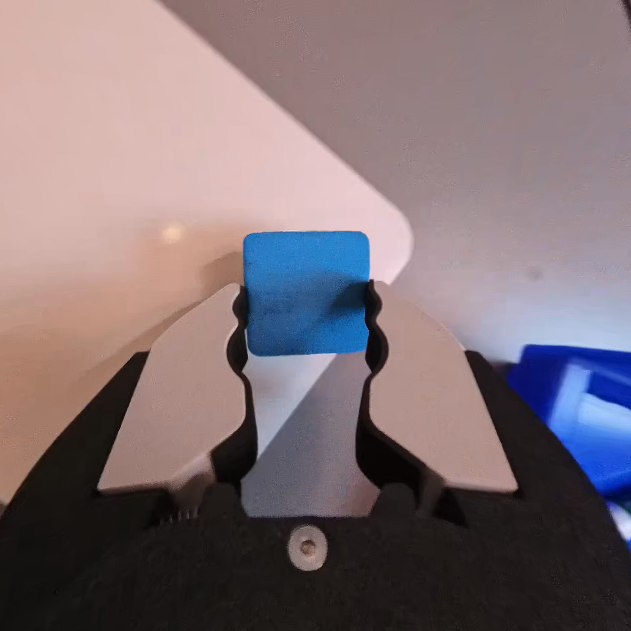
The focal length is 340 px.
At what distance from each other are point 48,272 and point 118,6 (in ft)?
0.44

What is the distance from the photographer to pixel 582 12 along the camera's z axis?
20.0 centimetres

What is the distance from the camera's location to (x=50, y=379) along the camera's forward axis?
16.2 centimetres

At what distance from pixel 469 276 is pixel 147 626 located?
19.5cm

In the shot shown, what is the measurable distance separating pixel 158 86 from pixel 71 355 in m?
0.14

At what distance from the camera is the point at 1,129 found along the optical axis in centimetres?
15.6

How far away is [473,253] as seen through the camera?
19.4 cm

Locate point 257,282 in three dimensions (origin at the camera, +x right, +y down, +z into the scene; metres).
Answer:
(-0.022, -0.013, 0.131)

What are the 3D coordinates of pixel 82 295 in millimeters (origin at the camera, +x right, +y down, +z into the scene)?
(-113, -10, 163)

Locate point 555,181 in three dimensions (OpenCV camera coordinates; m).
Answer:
(0.140, -0.079, 0.200)

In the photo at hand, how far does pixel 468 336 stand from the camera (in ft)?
0.64

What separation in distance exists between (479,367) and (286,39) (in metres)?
0.19

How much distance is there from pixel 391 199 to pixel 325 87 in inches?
2.71

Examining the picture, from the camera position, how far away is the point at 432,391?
0.08 m

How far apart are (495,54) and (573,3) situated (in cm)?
6.0

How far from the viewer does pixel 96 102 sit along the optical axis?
0.16 metres

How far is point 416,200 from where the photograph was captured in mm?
188

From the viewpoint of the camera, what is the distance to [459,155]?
191 mm
